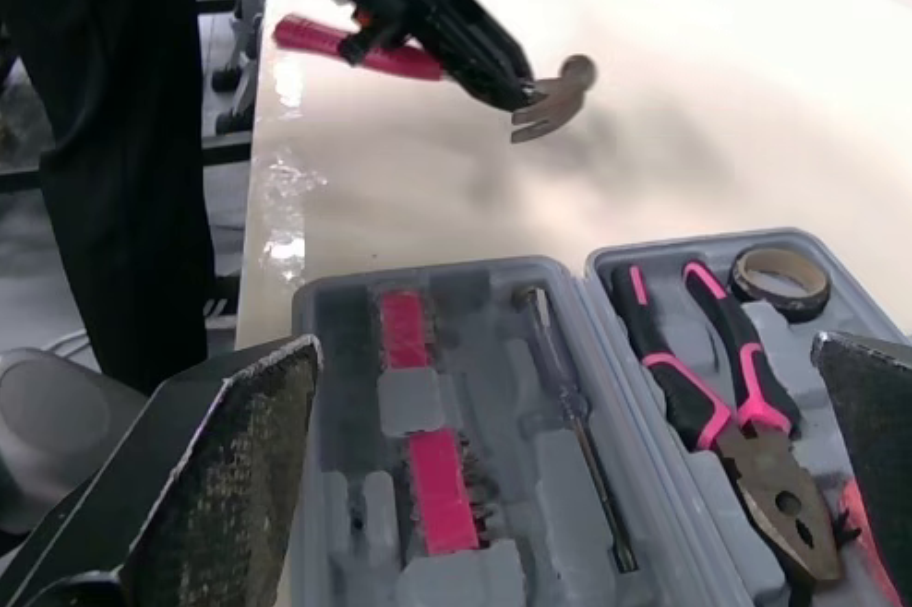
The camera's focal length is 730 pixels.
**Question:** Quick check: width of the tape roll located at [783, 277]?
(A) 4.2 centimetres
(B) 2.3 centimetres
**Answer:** (A)

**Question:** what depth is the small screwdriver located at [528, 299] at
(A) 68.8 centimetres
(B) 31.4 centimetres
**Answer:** (B)

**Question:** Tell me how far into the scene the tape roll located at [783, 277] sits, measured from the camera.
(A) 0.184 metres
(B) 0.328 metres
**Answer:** (B)

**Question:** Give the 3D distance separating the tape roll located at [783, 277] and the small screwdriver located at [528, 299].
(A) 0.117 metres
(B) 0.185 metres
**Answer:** (A)

